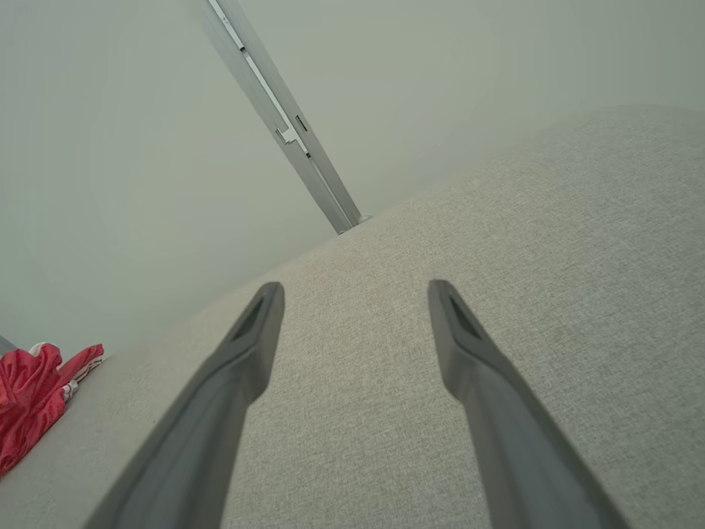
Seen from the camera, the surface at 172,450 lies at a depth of 6.0 cm.
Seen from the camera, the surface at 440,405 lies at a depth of 23.2 cm.
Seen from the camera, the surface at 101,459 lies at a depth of 36.4 cm.
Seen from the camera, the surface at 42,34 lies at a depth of 62.1 cm.
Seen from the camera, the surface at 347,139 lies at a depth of 75.8 cm.
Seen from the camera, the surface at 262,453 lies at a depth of 26.8 cm.
